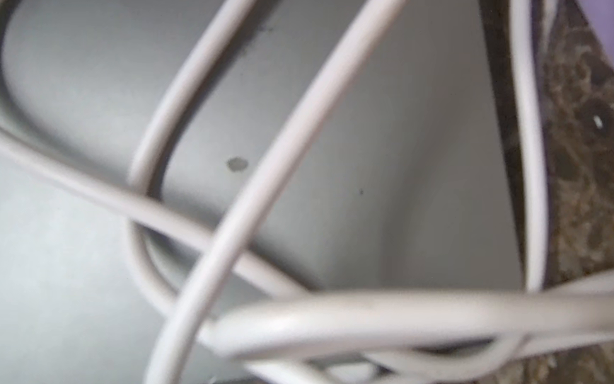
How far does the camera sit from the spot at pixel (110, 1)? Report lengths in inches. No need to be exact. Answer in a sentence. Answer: The spot at pixel (110, 1) has a depth from the camera of 4 in.
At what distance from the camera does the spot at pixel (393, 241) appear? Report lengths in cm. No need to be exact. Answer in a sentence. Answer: The spot at pixel (393, 241) appears at a camera distance of 9 cm.
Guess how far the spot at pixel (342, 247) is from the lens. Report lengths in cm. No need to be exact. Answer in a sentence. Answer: Relative to the camera, the spot at pixel (342, 247) sits at a depth of 9 cm.
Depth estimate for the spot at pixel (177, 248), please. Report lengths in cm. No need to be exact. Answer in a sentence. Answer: Along the camera's viewing axis, the spot at pixel (177, 248) is 9 cm out.
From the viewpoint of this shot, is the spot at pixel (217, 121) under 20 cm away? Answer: yes
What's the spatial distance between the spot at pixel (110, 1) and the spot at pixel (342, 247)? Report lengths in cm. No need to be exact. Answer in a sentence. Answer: Taking depth into account, the spot at pixel (110, 1) and the spot at pixel (342, 247) are 6 cm apart.
